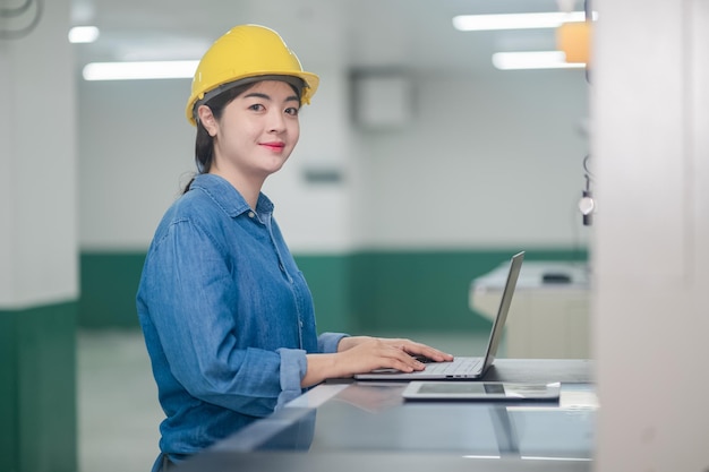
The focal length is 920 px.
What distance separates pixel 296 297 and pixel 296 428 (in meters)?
0.66

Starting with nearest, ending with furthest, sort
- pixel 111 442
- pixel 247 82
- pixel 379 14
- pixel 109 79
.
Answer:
pixel 247 82 → pixel 111 442 → pixel 379 14 → pixel 109 79

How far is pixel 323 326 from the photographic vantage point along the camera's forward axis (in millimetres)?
9422

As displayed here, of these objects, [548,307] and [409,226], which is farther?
[409,226]

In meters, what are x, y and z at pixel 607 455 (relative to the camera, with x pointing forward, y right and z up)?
(0.92, 0.25, -0.22)

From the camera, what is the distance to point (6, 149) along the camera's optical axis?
3926mm

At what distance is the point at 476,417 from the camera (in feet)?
4.64

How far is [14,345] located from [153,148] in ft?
23.1

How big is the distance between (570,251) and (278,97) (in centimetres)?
876

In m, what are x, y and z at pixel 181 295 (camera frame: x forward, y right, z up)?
(1.68, -0.31, -0.11)

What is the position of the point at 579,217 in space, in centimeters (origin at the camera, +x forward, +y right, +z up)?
(1008, 246, 20)

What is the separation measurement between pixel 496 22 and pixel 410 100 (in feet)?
10.4

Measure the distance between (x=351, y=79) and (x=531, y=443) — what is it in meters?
8.96

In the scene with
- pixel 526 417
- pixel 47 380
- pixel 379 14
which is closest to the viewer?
pixel 526 417

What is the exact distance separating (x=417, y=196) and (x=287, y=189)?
1919 millimetres

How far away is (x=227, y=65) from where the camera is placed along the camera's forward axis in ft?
6.31

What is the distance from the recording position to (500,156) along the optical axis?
10547mm

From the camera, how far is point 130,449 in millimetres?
4883

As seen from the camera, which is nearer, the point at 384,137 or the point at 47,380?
the point at 47,380

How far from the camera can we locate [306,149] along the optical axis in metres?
9.41

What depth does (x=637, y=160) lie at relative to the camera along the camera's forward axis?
911 mm

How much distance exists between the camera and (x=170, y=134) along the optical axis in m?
10.7

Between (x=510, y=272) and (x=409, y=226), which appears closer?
(x=510, y=272)
